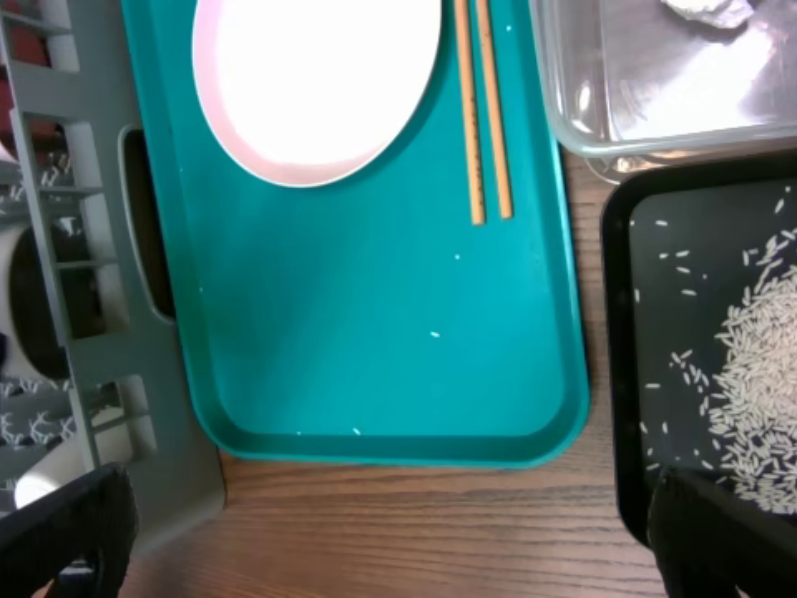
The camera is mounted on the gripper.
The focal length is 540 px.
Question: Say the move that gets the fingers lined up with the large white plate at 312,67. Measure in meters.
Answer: Left 0.053 m / up 0.062 m.

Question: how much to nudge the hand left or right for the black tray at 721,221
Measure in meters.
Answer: Right 0.162 m.

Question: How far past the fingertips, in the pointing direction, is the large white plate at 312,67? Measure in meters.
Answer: 0.313 m.

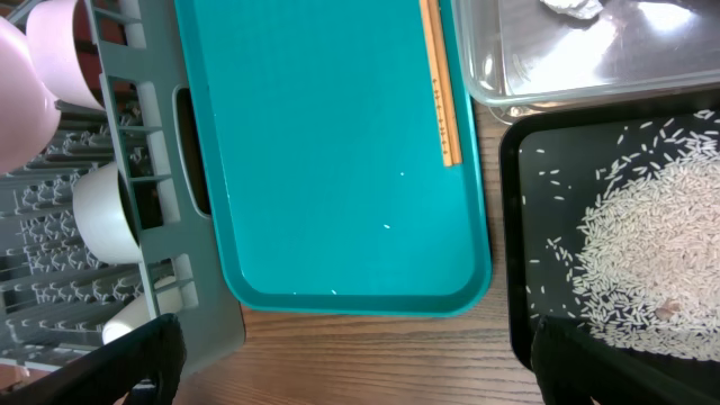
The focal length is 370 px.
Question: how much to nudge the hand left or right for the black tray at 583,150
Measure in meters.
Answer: Right 0.163 m.

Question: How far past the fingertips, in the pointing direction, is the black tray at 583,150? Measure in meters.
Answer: 0.184 m.

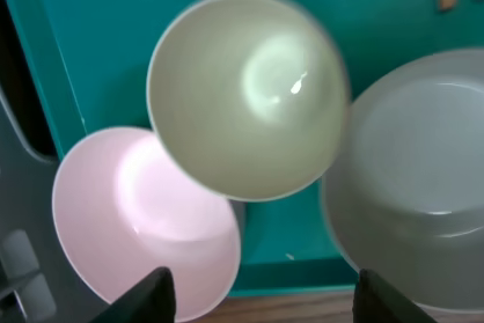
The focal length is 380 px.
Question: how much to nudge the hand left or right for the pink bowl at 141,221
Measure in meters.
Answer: Left 0.087 m.

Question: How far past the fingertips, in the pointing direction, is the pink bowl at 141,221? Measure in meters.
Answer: 0.148 m.

